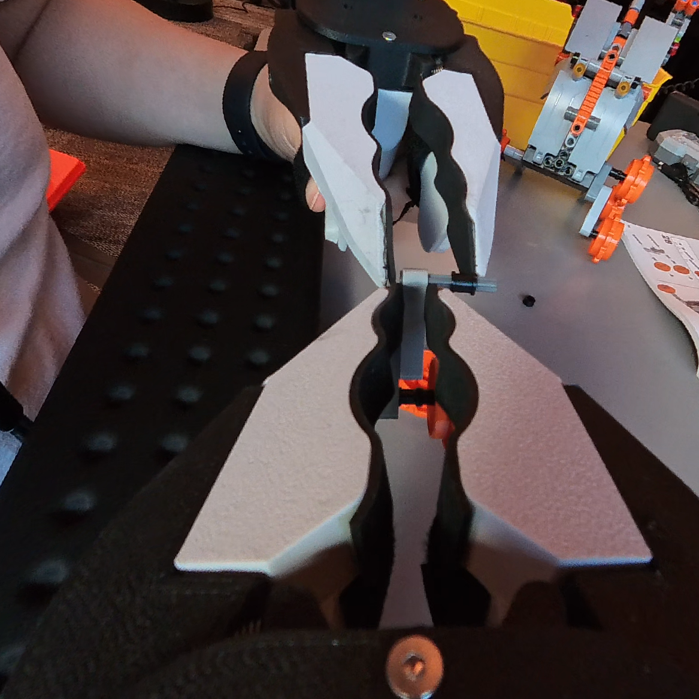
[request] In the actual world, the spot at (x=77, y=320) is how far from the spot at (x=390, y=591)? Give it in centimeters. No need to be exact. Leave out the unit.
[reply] 20
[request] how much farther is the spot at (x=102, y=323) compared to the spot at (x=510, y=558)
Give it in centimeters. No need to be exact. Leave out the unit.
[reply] 16
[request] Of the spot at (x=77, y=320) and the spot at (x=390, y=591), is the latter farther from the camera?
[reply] Nope.
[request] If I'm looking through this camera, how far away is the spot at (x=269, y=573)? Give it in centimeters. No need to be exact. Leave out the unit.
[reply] 7
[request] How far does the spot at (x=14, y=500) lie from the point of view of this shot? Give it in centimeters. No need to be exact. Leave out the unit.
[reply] 17
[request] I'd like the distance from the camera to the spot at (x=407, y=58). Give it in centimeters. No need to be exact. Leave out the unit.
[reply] 20
